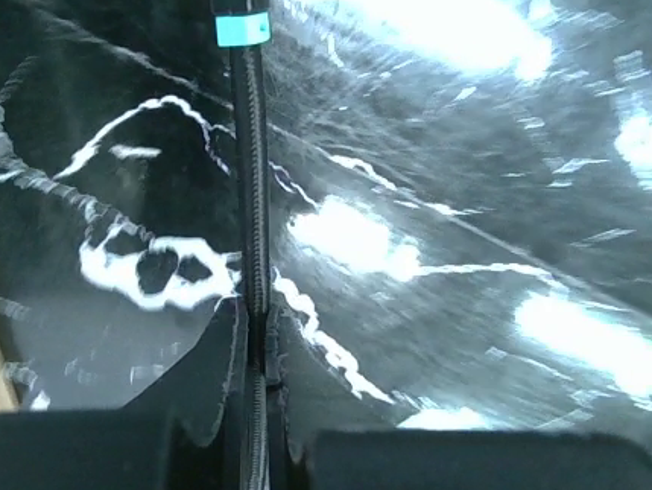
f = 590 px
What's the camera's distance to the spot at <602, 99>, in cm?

It's 16.4 centimetres away.

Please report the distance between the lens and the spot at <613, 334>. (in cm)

It's about 20.2 centimetres away.

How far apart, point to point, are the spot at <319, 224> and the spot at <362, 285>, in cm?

That's roughly 2.4 centimetres.

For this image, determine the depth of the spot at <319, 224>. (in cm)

Close to 16.7 centimetres.

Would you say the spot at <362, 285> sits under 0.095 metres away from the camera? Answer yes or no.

No.

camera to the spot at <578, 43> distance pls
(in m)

Roughly 0.156 metres from the viewpoint.

